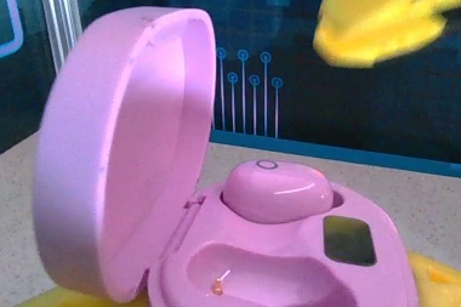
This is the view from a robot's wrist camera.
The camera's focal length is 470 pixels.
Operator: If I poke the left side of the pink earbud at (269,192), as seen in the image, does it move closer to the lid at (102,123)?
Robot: No
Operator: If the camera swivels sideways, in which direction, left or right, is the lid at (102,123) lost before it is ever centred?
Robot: Right
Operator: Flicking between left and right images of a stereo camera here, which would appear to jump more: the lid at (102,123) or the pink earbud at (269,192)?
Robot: The lid
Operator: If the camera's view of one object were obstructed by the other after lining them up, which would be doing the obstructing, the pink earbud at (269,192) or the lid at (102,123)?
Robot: The lid
